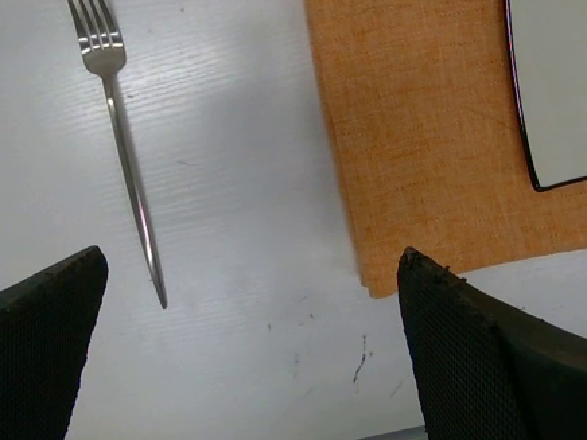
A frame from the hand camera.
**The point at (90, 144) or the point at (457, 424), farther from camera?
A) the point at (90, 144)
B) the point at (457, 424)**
A) the point at (90, 144)

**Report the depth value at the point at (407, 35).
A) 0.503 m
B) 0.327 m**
B) 0.327 m

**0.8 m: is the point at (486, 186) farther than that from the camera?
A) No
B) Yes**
A) No

